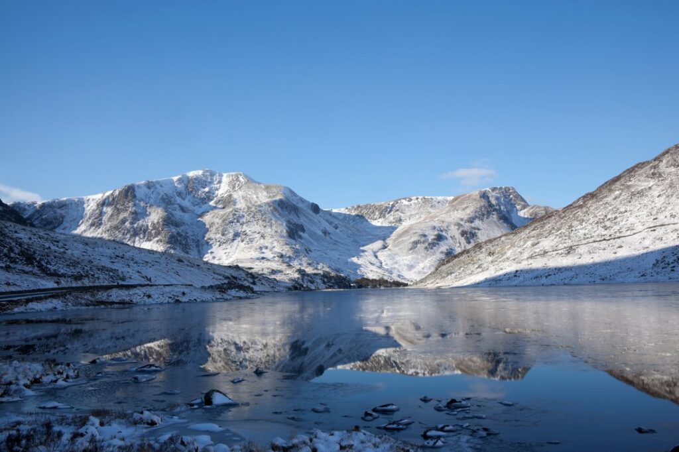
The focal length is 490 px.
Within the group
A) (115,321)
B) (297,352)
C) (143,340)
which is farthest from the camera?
(115,321)

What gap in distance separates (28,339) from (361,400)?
3216 cm

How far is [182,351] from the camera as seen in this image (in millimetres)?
32938

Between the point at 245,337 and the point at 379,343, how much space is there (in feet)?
38.3

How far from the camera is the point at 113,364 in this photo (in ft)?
93.5

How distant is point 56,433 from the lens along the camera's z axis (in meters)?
13.2

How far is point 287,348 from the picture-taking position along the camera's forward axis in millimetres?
33469

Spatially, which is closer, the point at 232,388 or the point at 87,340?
the point at 232,388

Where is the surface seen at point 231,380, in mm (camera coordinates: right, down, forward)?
(-5219, 7467, 23625)

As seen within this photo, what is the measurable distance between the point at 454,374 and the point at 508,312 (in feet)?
109

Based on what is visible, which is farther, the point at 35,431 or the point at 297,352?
the point at 297,352

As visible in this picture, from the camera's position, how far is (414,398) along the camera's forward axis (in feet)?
63.5

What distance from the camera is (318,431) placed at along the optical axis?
46.7 ft

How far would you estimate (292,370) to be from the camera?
25.9 metres

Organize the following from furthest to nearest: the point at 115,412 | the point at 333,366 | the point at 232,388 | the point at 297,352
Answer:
1. the point at 297,352
2. the point at 333,366
3. the point at 232,388
4. the point at 115,412

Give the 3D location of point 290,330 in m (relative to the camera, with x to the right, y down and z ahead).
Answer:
(-4.53, 9.57, 44.69)

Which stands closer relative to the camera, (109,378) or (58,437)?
(58,437)

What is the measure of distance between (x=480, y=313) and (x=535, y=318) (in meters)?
9.10

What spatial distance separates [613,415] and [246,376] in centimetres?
1623

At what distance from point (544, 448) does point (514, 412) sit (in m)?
3.68

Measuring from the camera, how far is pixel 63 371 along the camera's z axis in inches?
958

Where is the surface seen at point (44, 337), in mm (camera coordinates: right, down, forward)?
(-24640, 9264, 40688)

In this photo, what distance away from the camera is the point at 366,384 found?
73.3 ft
